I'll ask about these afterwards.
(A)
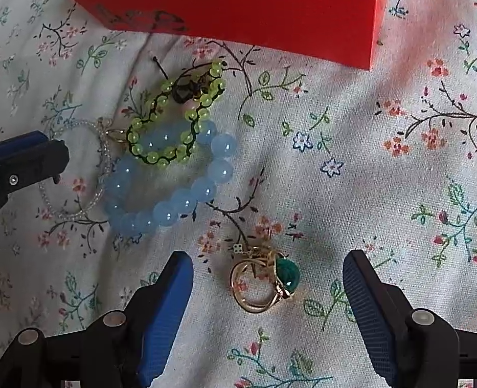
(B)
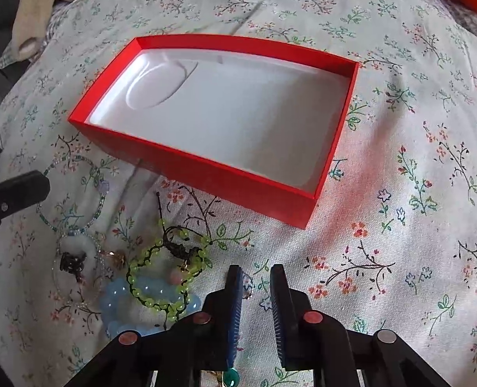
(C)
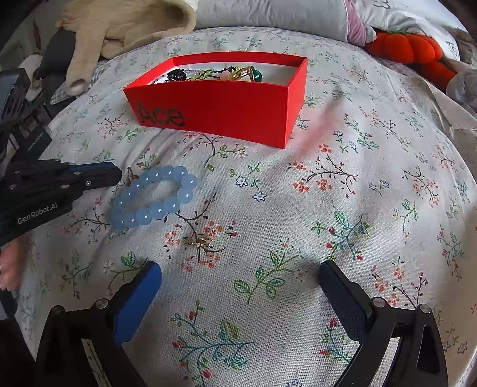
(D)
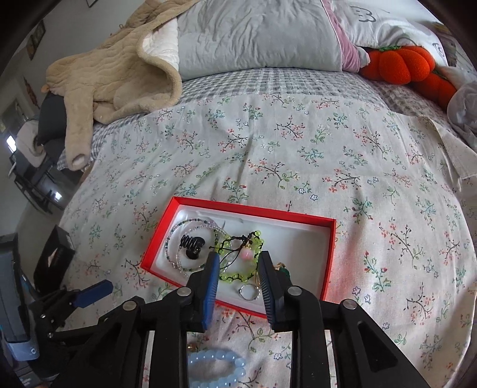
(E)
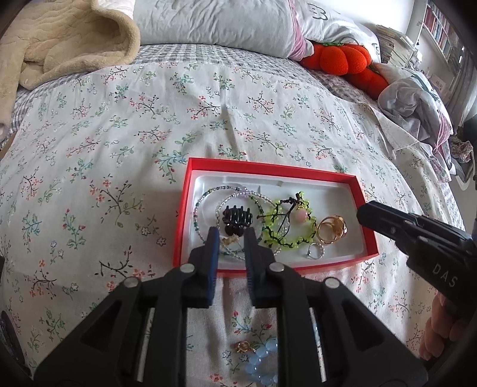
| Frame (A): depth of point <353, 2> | 3in |
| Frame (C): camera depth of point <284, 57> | 6in |
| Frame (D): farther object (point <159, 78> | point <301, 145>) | Point <159, 78> |
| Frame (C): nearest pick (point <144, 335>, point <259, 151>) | Point <144, 335> |
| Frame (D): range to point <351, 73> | 17in |
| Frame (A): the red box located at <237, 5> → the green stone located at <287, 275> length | 5in |
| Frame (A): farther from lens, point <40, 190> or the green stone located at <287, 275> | Point <40, 190> |
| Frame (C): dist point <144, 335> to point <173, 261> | 2in |
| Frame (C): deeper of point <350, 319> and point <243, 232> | Point <243, 232> |
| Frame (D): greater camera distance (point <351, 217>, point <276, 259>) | Point <351, 217> |
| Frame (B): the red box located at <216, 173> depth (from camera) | 4in |
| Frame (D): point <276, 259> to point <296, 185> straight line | 5in |
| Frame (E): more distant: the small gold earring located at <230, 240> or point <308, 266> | The small gold earring located at <230, 240> |
